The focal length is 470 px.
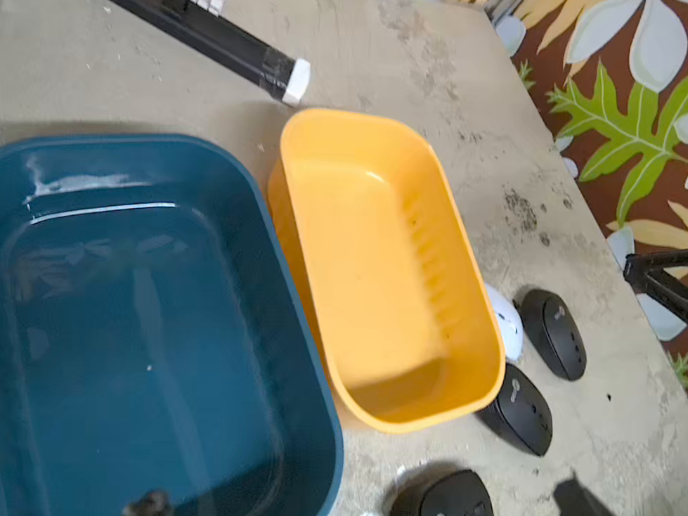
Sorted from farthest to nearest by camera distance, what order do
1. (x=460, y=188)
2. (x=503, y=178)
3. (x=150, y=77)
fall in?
(x=503, y=178), (x=460, y=188), (x=150, y=77)

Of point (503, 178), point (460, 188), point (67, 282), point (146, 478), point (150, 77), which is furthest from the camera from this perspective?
point (503, 178)

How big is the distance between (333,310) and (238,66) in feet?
0.759

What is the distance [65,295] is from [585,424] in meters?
0.488

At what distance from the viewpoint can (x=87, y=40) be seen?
1.280ft

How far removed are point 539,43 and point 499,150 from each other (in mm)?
292

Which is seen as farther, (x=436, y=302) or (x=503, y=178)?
(x=503, y=178)

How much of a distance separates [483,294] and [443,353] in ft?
0.209

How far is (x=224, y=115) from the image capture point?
16.71 inches

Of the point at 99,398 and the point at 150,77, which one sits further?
the point at 150,77

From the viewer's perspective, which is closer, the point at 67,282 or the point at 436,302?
the point at 67,282

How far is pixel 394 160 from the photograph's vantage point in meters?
0.450

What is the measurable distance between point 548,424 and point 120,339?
370 millimetres

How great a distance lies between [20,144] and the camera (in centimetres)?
26.8

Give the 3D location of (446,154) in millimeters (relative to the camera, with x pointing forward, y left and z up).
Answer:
(558, -125, 118)

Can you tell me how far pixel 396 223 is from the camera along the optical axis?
0.461m

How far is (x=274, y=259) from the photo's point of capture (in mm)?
315

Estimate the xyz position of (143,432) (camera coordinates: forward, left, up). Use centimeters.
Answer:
(29.7, 12.0, -9.8)

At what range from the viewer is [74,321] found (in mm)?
304

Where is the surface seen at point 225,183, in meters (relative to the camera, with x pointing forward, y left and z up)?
(0.338, 0.083, 0.050)

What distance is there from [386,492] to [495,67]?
1.919ft

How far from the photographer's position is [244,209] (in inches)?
13.17

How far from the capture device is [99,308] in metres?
0.312
